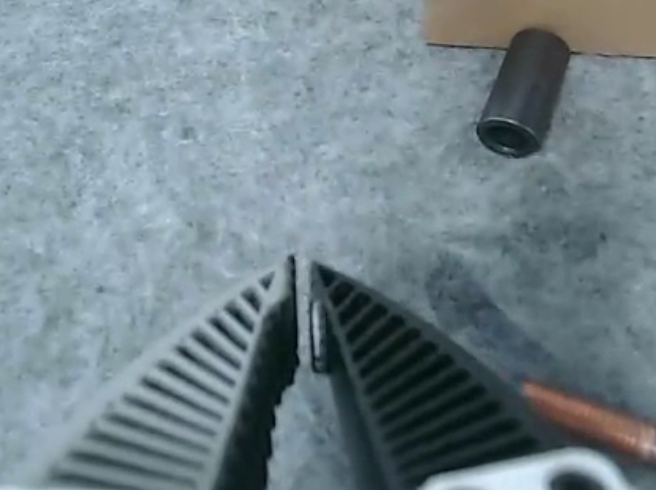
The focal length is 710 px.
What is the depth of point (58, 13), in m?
0.22
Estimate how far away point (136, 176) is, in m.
0.19
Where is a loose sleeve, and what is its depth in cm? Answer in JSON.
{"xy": [524, 91], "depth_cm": 19.0}
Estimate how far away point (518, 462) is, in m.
0.08
